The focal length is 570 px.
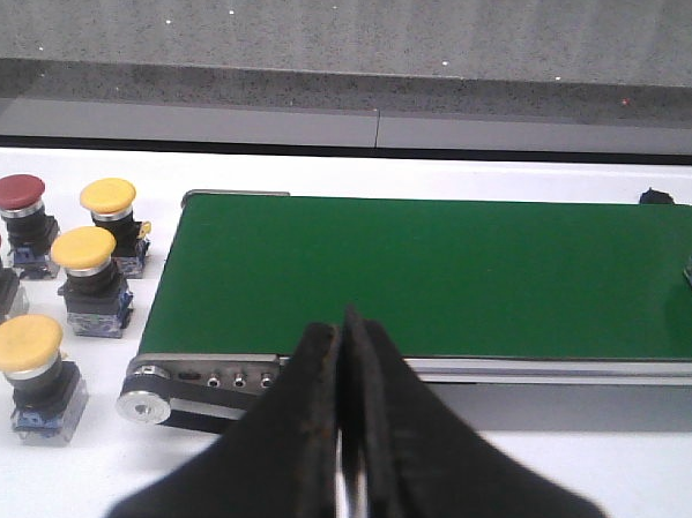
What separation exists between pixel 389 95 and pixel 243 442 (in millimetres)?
523

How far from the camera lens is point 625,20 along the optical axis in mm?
694

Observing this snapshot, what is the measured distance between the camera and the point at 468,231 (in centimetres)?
40.9

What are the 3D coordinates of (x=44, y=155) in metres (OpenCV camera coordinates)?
(-0.303, -0.105, 0.570)

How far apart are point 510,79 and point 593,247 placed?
225 millimetres

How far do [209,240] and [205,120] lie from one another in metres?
0.231

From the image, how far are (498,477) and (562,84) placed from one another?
22.25 inches

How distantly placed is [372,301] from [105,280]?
0.179 meters

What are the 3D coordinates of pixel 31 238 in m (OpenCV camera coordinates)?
(-0.232, -0.016, 0.421)

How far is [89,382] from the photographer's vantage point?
38.1cm

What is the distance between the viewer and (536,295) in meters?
0.364

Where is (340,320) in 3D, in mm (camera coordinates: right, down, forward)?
(-3, 36, 340)

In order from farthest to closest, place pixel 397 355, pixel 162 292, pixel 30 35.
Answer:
pixel 30 35 → pixel 162 292 → pixel 397 355

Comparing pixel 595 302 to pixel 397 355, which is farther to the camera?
pixel 595 302

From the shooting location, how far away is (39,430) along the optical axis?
337mm

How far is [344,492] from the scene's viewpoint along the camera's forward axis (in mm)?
157

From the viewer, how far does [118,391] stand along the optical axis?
1.238ft

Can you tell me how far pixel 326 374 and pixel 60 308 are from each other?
394mm

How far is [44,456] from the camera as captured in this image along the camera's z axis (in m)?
0.342

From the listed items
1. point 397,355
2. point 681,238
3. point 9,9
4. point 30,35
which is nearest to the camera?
point 397,355

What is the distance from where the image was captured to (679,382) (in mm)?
341

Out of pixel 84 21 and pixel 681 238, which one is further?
pixel 84 21

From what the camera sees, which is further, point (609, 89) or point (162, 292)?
point (609, 89)
